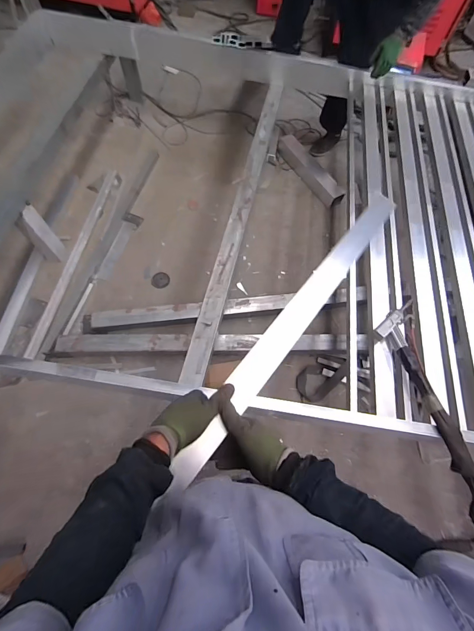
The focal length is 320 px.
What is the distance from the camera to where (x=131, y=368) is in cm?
150.4

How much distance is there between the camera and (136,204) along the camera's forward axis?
72.59 inches

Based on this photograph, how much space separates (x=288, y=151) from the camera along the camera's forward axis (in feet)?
6.809

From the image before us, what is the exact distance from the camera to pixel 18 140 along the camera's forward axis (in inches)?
73.51

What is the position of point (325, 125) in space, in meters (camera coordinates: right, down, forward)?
(0.613, -1.322, 2.086)

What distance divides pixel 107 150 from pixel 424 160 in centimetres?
184.3

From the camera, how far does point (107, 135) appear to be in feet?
6.764

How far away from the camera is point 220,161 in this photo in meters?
2.014

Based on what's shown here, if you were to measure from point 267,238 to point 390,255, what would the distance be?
2.654 ft

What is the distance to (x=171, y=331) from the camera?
1550 millimetres

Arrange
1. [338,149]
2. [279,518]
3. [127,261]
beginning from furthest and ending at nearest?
[338,149]
[127,261]
[279,518]

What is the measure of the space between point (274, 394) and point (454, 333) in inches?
29.36

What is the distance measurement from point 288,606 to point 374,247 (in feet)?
3.880

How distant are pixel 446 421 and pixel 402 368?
0.182 m

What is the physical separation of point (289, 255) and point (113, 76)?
1611mm

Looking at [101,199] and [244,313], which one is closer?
[244,313]

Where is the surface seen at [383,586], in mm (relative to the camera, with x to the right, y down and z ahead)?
(113, 206, 250)

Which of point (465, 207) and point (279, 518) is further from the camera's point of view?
point (465, 207)

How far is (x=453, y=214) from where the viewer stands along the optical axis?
1.268 meters

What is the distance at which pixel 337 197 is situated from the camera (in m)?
1.862

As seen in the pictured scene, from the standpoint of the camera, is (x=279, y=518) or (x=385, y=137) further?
(x=385, y=137)

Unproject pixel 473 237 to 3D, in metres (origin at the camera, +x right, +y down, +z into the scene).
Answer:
(0.974, -0.324, 1.244)

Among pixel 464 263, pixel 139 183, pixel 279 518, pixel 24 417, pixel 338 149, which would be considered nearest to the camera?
pixel 279 518
